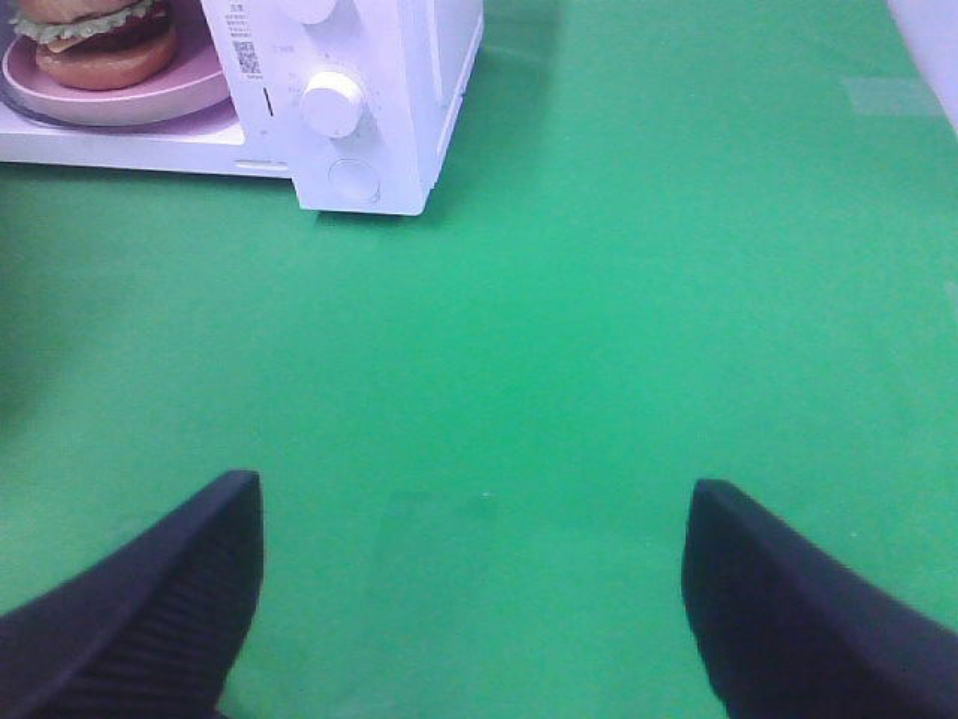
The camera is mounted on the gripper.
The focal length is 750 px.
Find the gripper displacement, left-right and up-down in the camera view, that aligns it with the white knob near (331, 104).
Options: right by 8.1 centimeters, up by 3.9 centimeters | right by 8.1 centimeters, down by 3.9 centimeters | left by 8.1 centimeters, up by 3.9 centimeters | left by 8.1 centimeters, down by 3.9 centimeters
left by 8.1 centimeters, up by 3.9 centimeters

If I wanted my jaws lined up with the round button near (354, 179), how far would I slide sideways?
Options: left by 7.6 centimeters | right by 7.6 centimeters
left by 7.6 centimeters

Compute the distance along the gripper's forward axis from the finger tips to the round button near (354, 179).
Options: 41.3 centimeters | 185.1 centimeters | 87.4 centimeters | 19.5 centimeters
41.3 centimeters

